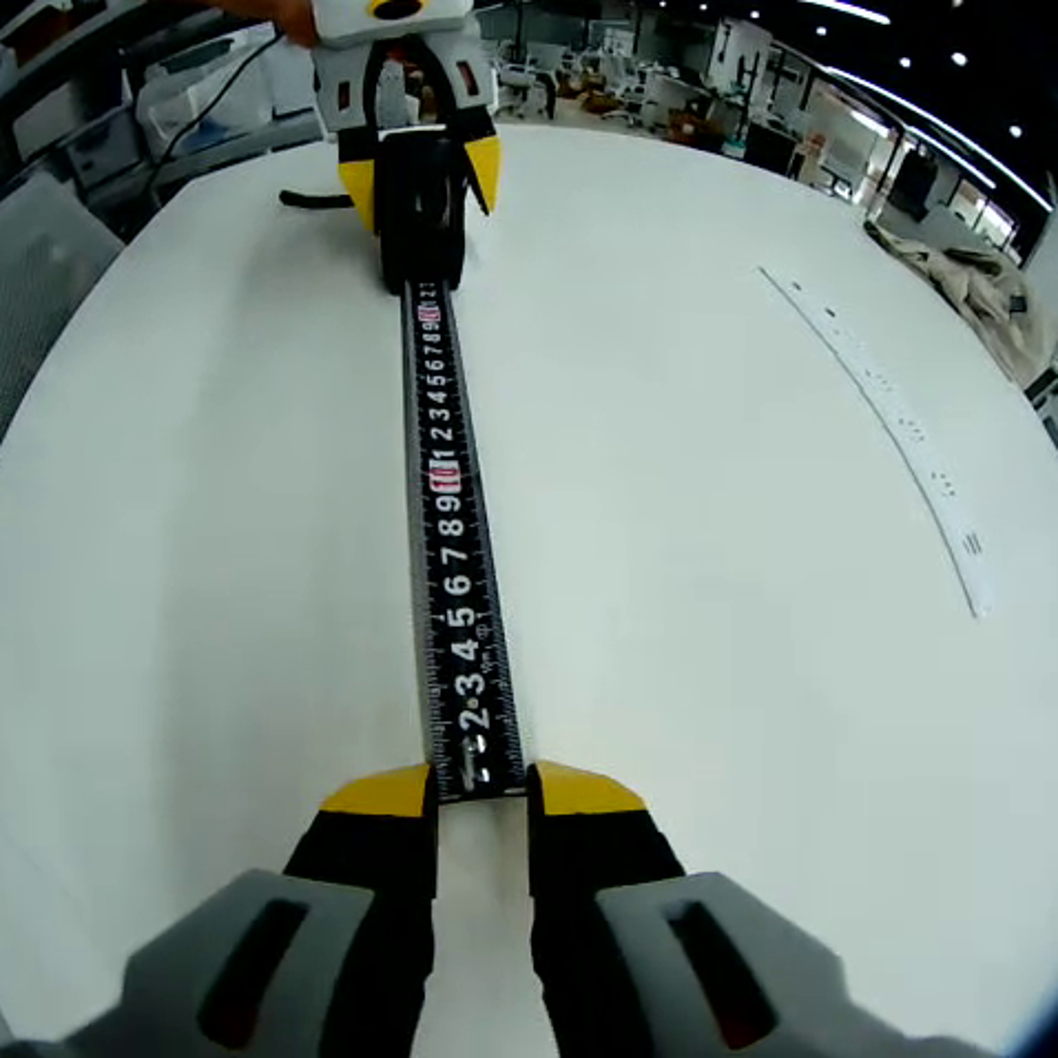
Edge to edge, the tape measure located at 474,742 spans 25 millimetres.
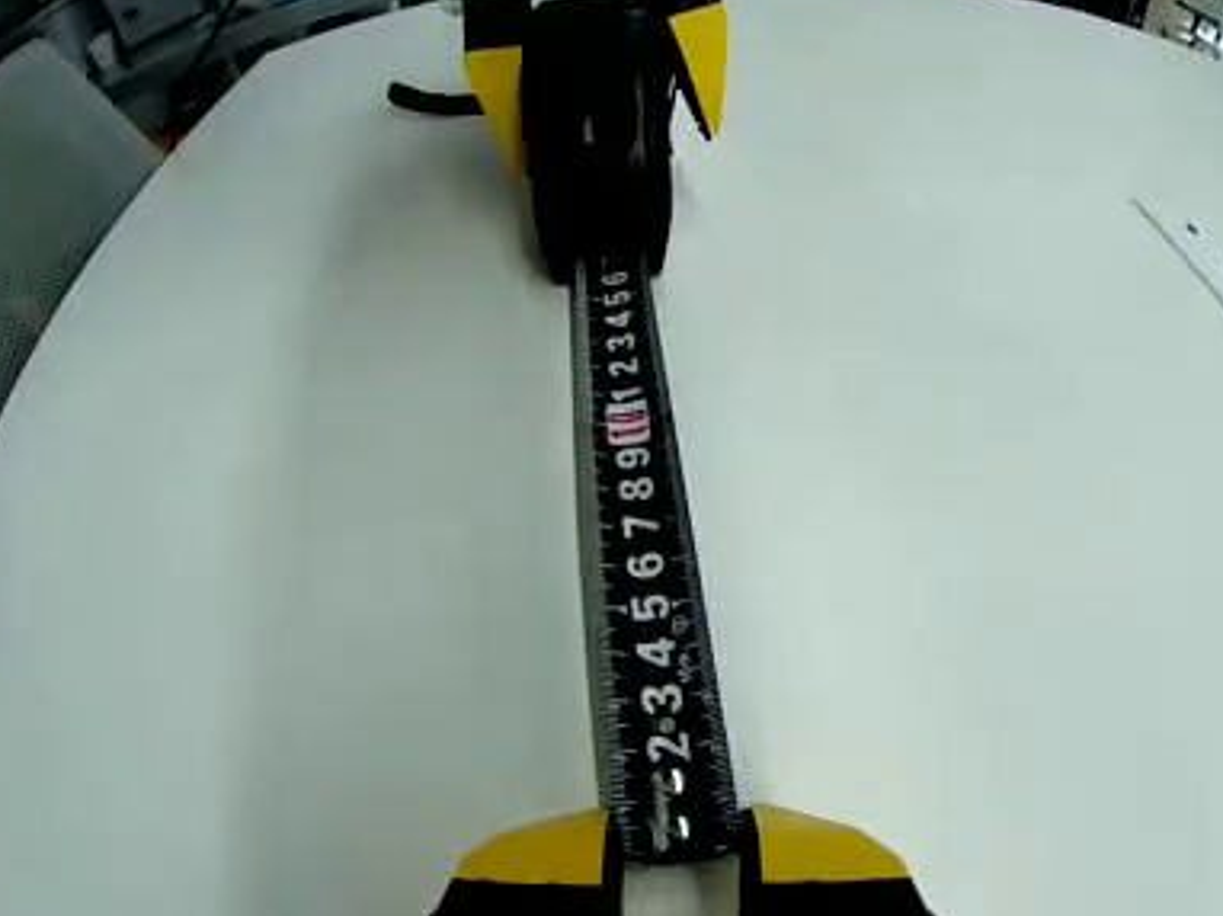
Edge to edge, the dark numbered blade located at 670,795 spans 24 millimetres.
